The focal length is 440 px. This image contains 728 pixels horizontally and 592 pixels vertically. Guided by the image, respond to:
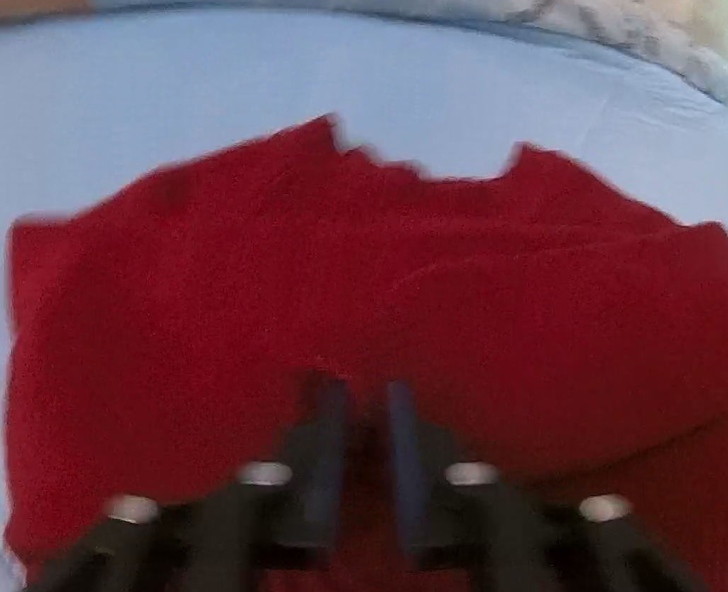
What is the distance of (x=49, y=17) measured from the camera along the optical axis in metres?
0.326

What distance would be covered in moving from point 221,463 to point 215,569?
7.1 centimetres

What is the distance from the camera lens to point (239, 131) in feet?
0.823

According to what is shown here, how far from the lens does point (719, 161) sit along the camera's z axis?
0.437 metres

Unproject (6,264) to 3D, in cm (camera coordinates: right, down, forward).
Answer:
(-16.1, -1.2, 14.8)

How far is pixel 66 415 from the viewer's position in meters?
0.112

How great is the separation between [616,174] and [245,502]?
0.374 meters

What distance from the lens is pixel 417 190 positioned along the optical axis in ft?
0.748

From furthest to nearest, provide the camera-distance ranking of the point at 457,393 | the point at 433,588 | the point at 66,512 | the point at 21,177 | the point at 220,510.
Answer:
the point at 21,177, the point at 457,393, the point at 433,588, the point at 66,512, the point at 220,510

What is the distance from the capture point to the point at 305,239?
187 millimetres

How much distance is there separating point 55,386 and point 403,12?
19.55 inches

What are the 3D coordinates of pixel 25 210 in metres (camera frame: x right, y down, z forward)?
(-0.187, -0.044, 0.185)

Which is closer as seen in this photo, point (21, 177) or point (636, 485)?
point (636, 485)

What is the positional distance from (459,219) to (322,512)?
0.172 metres

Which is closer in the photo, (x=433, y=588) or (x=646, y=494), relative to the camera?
(x=433, y=588)

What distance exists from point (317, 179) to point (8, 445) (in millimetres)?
183

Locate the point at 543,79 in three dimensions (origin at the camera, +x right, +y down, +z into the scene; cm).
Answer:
(19.8, -23.5, 40.9)

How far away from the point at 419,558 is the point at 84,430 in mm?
107

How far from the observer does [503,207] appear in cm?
23.9

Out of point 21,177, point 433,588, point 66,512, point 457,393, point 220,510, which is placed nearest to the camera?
point 220,510

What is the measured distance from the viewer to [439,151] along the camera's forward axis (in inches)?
10.92

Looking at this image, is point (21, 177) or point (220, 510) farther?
point (21, 177)

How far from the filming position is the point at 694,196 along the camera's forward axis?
348 mm
